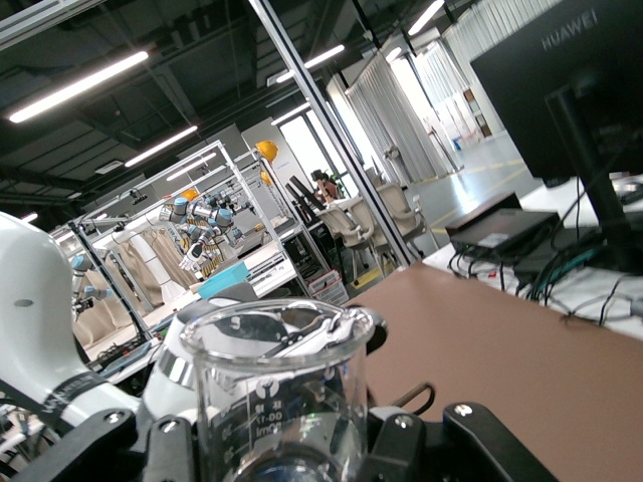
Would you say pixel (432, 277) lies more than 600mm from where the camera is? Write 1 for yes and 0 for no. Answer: 1
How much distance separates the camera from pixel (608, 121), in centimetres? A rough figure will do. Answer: About 65cm
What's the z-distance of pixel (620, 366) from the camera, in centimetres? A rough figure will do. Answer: About 49cm
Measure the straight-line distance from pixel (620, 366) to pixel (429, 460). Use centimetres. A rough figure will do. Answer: About 54cm
